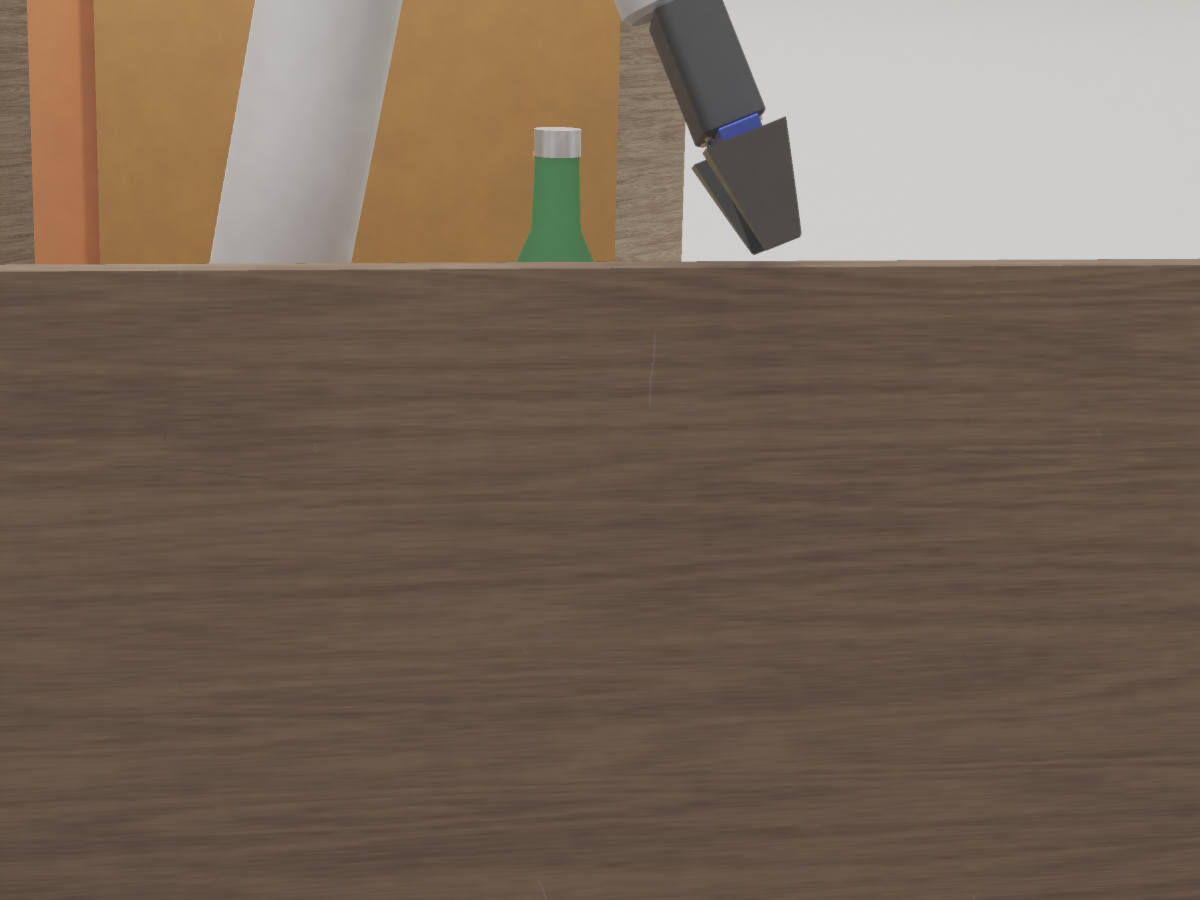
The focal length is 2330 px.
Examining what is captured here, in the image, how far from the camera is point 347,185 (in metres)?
1.14

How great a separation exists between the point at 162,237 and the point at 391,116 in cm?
32.3

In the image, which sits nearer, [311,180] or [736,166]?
[736,166]

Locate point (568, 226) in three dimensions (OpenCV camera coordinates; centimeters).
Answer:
(-2.0, -14.2, 148.0)

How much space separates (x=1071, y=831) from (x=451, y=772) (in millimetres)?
297

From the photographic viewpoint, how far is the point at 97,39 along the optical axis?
2833mm

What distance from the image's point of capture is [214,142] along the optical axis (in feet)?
9.47

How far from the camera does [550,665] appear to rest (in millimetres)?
1030

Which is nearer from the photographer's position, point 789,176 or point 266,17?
point 789,176

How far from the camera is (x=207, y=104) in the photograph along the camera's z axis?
9.431 ft

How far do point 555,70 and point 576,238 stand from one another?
1.50 metres

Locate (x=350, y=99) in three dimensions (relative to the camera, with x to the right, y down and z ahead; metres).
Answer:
(-0.119, -0.168, 1.115)

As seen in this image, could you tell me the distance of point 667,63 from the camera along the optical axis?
1.00m

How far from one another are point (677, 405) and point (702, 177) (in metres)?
0.10

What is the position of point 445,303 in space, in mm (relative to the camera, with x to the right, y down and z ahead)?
(-65, -62, 986)

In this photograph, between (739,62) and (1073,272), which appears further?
(1073,272)

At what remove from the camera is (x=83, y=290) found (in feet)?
3.14

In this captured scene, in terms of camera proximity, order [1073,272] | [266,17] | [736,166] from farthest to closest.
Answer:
[266,17]
[1073,272]
[736,166]

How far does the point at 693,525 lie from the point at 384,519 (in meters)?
0.14

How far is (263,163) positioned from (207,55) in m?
1.80

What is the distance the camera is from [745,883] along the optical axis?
107.1 centimetres

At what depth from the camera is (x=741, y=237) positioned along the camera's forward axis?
3.384 feet

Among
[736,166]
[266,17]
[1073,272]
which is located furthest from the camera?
[266,17]
